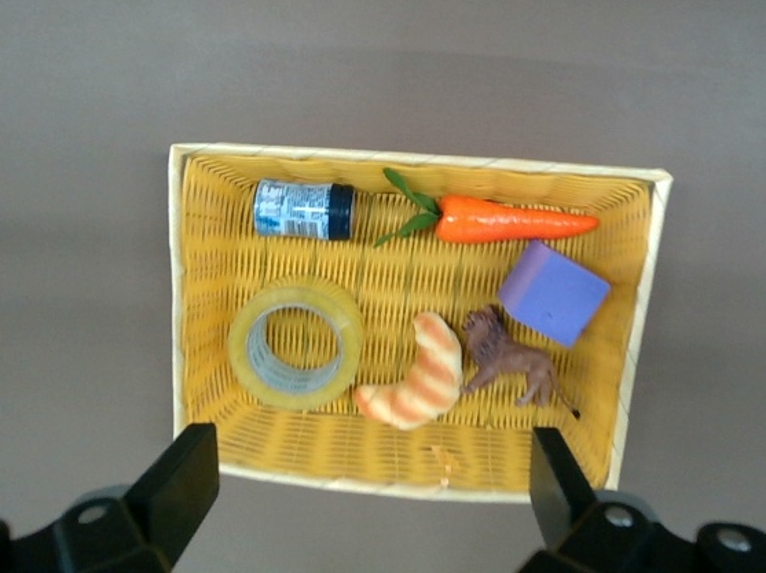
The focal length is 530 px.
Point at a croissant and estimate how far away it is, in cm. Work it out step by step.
Location: (406, 404)
Opposite edges: (384, 421), (455, 335)
Apparent size = √((455 - 384)² + (421 - 335)²) = 112 px
Physical size ≈ 10.3 cm
Distance from the camera = focal length · physical size / apparent size = 530 · 10.3 / 112 = 48.7 cm
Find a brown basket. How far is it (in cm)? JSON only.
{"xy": [471, 455], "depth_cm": 47.9}
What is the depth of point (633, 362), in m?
0.427
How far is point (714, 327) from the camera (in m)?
0.492
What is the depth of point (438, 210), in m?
0.456
